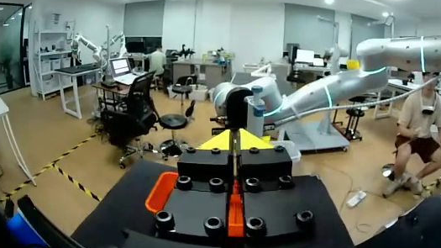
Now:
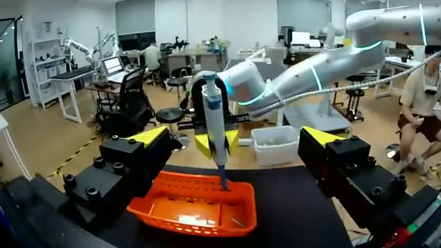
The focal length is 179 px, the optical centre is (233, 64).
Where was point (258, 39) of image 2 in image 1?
[263, 54]
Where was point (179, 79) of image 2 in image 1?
[184, 87]
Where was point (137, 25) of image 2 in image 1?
[144, 29]
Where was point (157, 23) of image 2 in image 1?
[164, 28]
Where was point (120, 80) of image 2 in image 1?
[128, 82]
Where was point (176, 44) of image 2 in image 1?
[182, 51]
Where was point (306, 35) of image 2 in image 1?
[310, 54]
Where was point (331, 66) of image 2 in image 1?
[341, 86]
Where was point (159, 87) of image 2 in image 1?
[161, 93]
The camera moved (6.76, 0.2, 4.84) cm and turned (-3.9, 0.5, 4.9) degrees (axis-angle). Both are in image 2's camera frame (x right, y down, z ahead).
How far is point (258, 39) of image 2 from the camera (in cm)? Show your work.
In image 1: (263, 54)
Lens distortion: small
Without the rotation = (263, 54) rotated by (3.9, -0.5, -4.9) degrees = (260, 39)
Disparity in x = 260 − 258 = 2 px, too small to triangulate
Depth by eye ≈ 500.7 cm
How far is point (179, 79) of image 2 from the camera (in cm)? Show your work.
In image 1: (184, 87)
Lens distortion: small
Without the rotation = (184, 87) rotated by (3.9, -0.5, -4.9) degrees = (184, 79)
Disparity in x = 184 − 179 = 5 px, too small to triangulate
Depth by eye ≈ 250.6 cm
